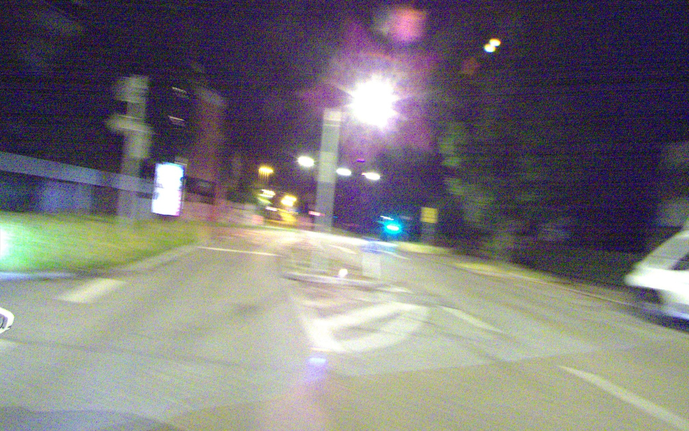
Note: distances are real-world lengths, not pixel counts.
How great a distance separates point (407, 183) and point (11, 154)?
51.6 metres

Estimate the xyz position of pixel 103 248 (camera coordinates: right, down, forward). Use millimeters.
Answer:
(-4645, 418, 6768)

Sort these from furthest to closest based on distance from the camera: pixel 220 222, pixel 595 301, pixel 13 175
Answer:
pixel 220 222
pixel 13 175
pixel 595 301

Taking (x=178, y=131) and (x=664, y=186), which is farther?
(x=664, y=186)

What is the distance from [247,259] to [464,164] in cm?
1273

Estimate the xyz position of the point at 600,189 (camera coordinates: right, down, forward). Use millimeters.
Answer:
(17060, -2313, 23772)

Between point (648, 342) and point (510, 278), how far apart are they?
812 centimetres

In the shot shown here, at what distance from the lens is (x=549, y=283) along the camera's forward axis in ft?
44.2

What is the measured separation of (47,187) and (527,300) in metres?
32.5

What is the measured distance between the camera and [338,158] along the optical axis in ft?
257

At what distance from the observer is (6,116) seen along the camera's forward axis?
44.3 feet

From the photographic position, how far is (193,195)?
33.8 m

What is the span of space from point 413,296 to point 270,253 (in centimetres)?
711

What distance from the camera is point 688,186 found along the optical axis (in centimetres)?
1871

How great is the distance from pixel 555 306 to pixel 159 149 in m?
18.5

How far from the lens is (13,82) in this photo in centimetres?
1447

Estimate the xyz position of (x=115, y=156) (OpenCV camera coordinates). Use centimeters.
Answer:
(-1217, -349, 1865)

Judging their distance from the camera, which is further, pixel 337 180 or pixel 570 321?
pixel 337 180

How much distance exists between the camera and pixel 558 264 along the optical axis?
17.6 m

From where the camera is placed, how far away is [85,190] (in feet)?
84.3

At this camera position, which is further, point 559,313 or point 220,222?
point 220,222

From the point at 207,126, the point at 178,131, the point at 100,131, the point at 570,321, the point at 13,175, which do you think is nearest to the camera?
the point at 570,321

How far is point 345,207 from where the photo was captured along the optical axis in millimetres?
64318
